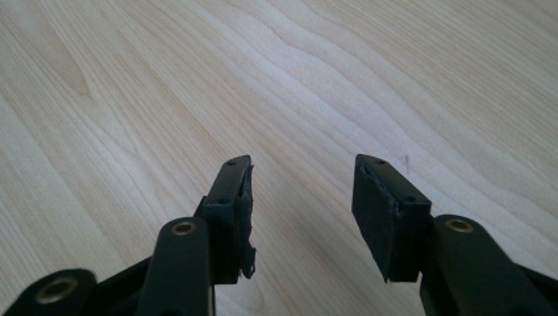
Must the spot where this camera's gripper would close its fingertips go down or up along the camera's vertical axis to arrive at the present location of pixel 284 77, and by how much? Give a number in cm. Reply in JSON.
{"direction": "up", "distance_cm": 5.3}

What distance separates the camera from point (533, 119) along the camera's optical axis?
148mm

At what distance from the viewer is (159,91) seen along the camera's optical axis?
0.166 metres

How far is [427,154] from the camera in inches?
5.80

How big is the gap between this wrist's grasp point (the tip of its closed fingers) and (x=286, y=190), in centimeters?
3.6

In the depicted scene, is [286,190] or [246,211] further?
[286,190]

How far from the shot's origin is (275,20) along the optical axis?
0.175 meters

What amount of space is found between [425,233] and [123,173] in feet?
0.484

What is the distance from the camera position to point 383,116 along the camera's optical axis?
0.506ft

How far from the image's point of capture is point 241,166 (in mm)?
93

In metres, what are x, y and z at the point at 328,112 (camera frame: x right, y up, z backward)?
(0.027, 0.025, -0.157)

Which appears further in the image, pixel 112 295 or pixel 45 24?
pixel 45 24

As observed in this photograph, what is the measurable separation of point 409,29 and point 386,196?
0.136 m

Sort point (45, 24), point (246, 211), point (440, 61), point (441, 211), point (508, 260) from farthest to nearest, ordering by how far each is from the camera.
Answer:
point (45, 24)
point (440, 61)
point (441, 211)
point (246, 211)
point (508, 260)

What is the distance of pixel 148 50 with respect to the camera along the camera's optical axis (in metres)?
0.174

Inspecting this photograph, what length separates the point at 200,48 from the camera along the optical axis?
0.173m

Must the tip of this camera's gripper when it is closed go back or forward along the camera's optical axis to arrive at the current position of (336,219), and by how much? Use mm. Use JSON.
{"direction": "forward", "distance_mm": 29}

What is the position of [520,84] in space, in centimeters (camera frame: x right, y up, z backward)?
(13.1, 3.9, -15.4)

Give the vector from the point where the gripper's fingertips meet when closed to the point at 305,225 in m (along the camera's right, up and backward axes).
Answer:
(0.005, -0.027, -0.029)

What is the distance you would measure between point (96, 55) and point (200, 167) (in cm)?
10.1

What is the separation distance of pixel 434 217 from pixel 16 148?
0.693 feet

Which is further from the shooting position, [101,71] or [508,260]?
[101,71]

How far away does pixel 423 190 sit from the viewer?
0.143 meters

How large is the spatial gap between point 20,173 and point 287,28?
0.174 metres

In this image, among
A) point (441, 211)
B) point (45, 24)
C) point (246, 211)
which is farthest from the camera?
point (45, 24)

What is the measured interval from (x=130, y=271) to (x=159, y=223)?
0.290 ft

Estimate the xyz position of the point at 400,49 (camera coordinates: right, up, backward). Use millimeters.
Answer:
(70, 63, -164)
